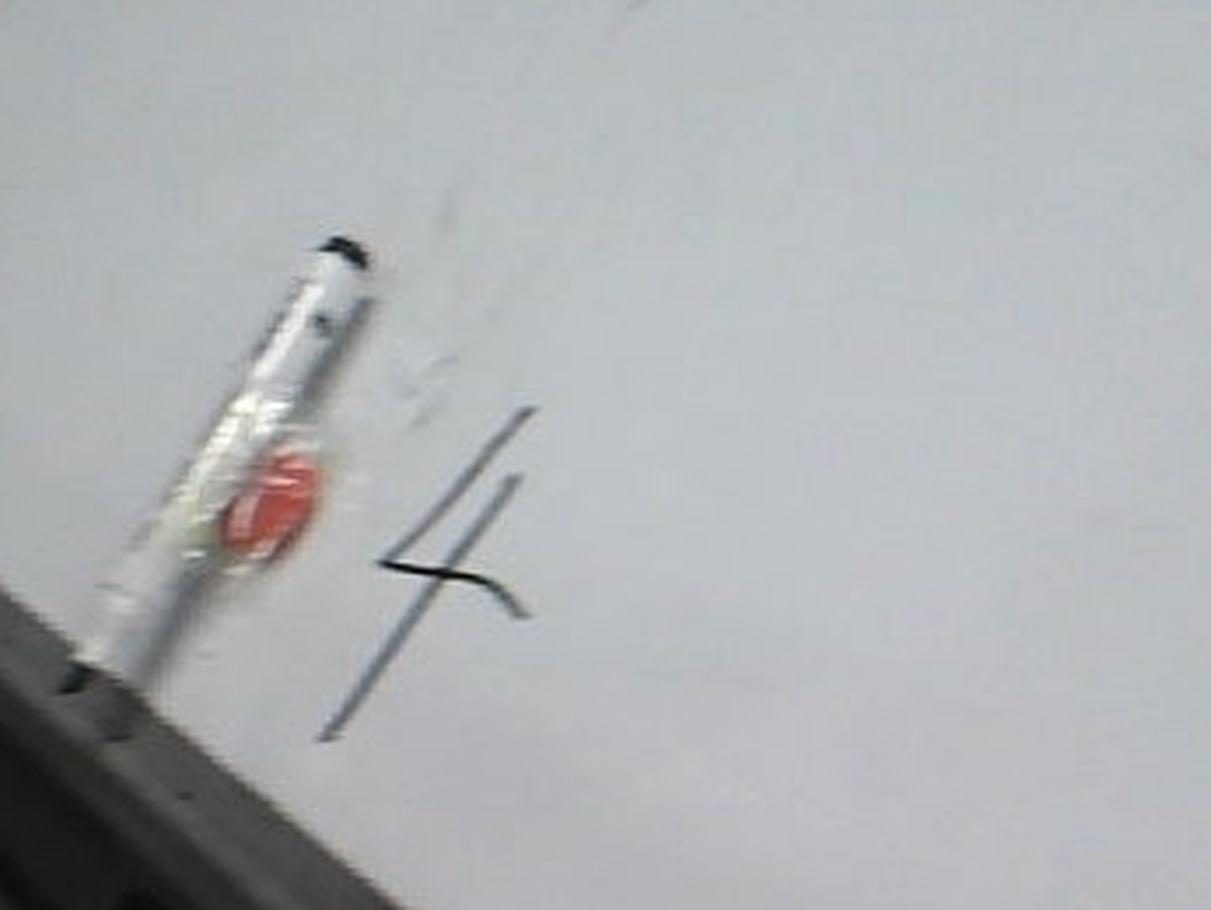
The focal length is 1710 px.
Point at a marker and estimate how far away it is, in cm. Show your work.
Location: (176, 547)
Opposite edges: (101, 675), (365, 254)
Size in pixels = sqrt((365 - 101)**2 + (675 - 254)**2) = 497 px
Real size ~ 12.3 cm
Depth = focal length * real size / size in pixels = 1710 * 12.3 / 497 = 42.3 cm
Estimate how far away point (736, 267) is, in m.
0.380
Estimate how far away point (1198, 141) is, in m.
0.330
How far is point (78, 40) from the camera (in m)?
0.590
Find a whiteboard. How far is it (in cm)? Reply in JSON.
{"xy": [1072, 271], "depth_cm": 33.2}
